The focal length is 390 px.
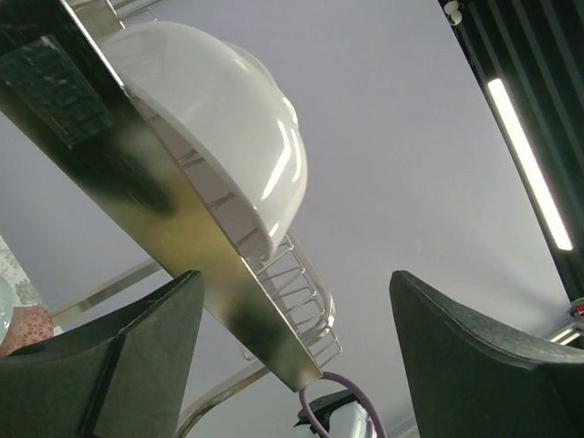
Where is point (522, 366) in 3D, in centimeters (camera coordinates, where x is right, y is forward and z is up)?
(3.6, 5.9, -2.3)

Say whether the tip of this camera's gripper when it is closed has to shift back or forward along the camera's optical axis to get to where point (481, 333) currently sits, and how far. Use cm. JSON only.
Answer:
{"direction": "back", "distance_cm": 6.8}

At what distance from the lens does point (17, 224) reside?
2.345 ft

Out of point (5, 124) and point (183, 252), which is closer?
point (183, 252)

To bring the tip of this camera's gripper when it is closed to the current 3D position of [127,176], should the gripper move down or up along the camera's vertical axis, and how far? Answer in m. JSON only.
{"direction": "up", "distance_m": 0.035}

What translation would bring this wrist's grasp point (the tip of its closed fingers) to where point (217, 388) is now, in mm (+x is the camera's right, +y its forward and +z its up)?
(-73, 226, -142)

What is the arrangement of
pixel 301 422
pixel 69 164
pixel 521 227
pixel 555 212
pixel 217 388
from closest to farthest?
pixel 69 164 < pixel 217 388 < pixel 301 422 < pixel 521 227 < pixel 555 212

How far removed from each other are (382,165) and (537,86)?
1.844 metres

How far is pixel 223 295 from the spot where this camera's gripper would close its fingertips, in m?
0.067

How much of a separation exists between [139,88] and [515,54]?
2527 mm

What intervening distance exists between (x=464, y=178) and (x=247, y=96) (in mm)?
793

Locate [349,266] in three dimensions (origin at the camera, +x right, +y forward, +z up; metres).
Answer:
(0.118, 0.803, -0.098)

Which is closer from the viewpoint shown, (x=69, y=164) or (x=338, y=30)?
(x=69, y=164)

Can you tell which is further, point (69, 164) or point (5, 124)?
point (5, 124)

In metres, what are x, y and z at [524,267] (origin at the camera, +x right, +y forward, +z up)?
(0.520, 0.854, -0.109)

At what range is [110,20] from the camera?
313 millimetres

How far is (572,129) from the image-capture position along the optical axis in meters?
1.976

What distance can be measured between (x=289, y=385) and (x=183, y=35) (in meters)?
0.277

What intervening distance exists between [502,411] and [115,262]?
0.782m

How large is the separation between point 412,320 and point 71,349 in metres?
0.089

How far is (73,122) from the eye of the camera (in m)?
0.114

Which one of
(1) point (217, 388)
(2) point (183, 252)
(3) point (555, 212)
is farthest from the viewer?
(3) point (555, 212)

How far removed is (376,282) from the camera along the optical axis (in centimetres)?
81.2

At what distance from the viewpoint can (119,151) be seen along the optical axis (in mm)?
126

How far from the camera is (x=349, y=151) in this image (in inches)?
31.23

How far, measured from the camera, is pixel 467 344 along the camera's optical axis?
0.257 ft

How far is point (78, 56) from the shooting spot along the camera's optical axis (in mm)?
104
